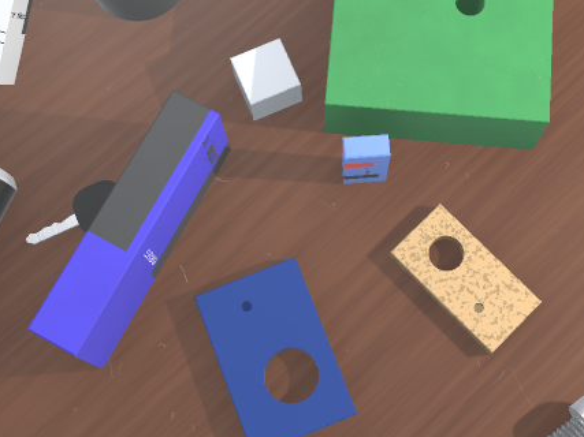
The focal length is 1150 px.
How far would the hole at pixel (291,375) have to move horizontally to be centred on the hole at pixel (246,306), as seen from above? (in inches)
1.6 in.
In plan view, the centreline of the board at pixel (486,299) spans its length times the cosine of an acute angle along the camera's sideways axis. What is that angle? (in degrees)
46°.
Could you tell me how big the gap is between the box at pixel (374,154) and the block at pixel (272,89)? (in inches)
1.6 in.
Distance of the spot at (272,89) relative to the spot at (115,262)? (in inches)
4.9 in.
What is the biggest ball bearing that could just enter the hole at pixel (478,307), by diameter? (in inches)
0.2 in.
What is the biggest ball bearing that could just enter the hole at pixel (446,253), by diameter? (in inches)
0.7 in.
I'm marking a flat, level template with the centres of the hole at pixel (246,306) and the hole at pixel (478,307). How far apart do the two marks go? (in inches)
4.6 in.
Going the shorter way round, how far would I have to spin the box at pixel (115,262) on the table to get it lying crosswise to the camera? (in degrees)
61°.
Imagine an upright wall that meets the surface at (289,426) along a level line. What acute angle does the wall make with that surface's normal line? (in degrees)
0°.
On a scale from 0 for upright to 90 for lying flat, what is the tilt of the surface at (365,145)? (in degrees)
90°.
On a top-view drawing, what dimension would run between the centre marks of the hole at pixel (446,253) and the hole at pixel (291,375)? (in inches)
3.9 in.
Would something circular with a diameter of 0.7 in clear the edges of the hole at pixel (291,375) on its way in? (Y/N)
Y.
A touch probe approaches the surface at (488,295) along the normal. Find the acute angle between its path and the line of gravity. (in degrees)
0°.
